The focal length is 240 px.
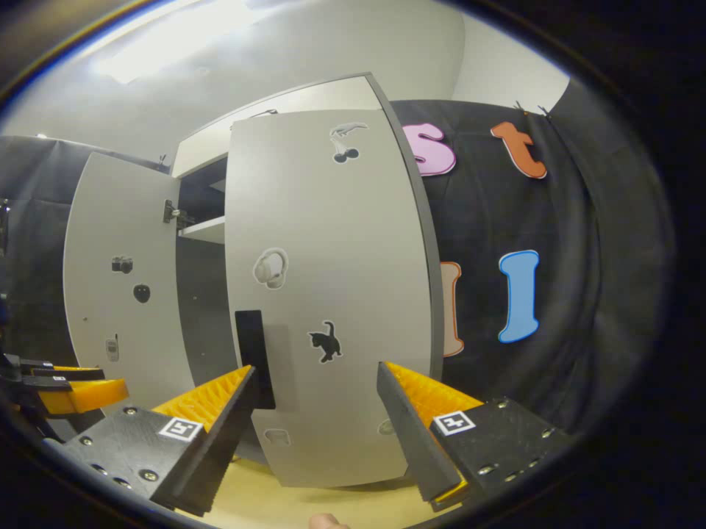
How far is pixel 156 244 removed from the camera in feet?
1.141

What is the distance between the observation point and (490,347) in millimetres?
595

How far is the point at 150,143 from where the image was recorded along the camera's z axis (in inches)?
24.76

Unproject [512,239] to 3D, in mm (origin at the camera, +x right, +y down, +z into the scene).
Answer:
(477, -83, 590)

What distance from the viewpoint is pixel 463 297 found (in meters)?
0.622

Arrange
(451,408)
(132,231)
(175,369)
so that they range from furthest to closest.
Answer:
(175,369), (132,231), (451,408)

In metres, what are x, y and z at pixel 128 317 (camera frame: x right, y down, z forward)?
(-0.374, 0.103, 0.258)

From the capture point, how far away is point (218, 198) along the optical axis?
0.568m

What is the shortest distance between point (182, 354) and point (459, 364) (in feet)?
2.395

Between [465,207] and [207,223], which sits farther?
[465,207]

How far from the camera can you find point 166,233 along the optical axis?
0.376 meters

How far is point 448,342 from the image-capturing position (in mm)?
624

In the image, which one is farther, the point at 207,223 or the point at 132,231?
the point at 207,223

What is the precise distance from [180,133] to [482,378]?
5.670 ft

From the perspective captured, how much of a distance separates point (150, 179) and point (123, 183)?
76 millimetres

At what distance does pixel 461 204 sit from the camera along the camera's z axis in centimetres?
62.8

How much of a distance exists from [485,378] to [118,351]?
0.917m

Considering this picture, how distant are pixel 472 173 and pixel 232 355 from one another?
93.4cm

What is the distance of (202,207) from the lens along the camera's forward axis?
0.501 metres

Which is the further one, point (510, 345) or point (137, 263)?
point (510, 345)

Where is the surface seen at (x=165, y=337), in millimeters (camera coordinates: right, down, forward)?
(-355, 163, 333)

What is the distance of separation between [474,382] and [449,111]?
40.88 inches

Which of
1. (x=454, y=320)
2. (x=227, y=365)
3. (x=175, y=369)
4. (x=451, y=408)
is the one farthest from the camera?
(x=454, y=320)
